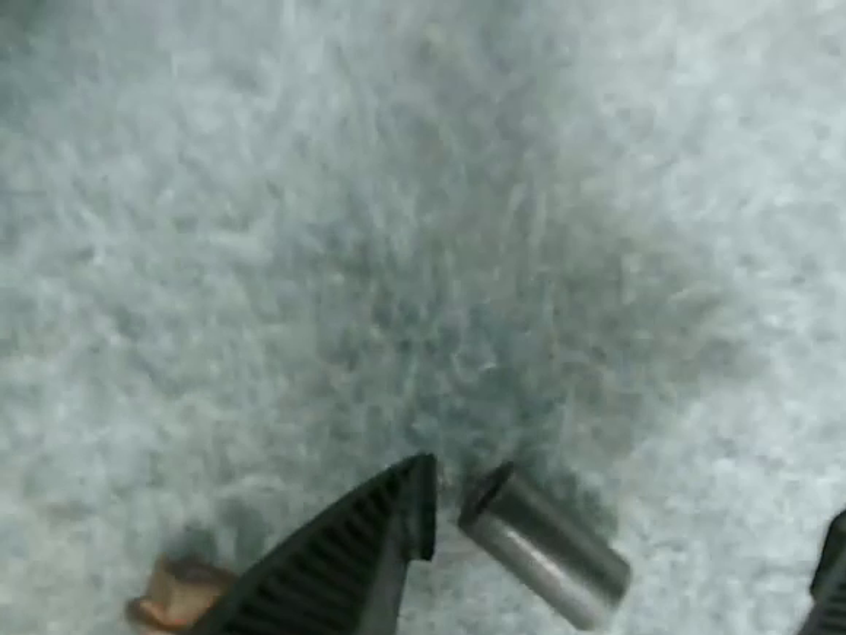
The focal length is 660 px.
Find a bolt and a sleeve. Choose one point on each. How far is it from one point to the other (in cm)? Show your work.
Bolt: at (177, 596), depth ≈ 11.4 cm
Sleeve: at (543, 545), depth ≈ 12.9 cm
Difference in the image plane ≈ 6.5 cm
Depth difference = 12.9 − 11.4 = 1.5 cm
Total distance = √(difference in the image plane² + depth difference²) = √(6.5² + 1.5²) = 6.7 cm
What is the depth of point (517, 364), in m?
0.147
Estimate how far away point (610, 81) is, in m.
0.164
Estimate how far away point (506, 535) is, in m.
0.128
